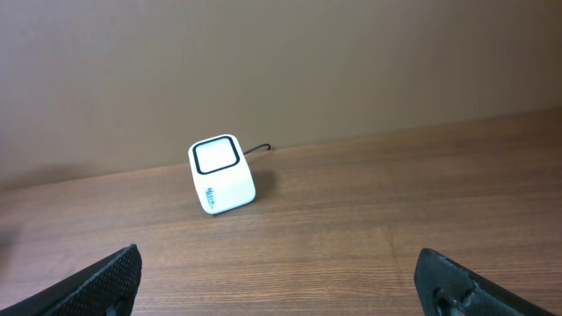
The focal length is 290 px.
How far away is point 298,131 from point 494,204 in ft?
1.22

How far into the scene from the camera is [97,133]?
26.52 inches

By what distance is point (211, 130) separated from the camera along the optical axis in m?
0.64

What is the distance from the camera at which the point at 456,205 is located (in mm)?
370

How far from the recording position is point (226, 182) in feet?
1.47

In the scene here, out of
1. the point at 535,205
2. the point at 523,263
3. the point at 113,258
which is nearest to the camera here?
the point at 113,258

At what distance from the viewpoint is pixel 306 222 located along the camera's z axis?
1.310 feet

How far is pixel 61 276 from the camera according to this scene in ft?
1.31

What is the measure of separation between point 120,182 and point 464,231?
67.3cm

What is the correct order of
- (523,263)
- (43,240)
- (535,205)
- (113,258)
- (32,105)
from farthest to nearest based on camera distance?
(32,105) > (43,240) > (535,205) > (523,263) > (113,258)

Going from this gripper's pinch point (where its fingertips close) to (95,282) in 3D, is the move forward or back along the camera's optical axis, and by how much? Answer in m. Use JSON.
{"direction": "back", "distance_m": 0.023}

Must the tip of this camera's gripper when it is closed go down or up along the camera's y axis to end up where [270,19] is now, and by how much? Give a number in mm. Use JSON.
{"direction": "up", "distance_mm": 290}

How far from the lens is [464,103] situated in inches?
22.32

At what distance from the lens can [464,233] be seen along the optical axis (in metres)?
0.33

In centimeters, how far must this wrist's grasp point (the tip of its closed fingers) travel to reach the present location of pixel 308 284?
23.8

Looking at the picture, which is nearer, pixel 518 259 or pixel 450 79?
pixel 518 259

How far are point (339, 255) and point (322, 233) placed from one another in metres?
0.05

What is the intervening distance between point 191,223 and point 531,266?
0.42 meters

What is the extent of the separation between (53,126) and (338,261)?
2.386 feet

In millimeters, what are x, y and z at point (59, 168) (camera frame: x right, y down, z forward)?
(-569, 31, 733)

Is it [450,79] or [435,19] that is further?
[450,79]

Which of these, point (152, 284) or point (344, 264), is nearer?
point (344, 264)

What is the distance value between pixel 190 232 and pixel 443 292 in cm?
40.5

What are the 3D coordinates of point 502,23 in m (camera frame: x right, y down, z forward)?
(0.395, -0.236, 0.496)

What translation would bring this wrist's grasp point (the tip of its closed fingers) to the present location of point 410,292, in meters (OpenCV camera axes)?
(0.129, 0.097, 0.180)

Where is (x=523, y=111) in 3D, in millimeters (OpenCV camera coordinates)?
(493, -91, 566)

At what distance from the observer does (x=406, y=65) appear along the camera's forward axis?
54.3 centimetres
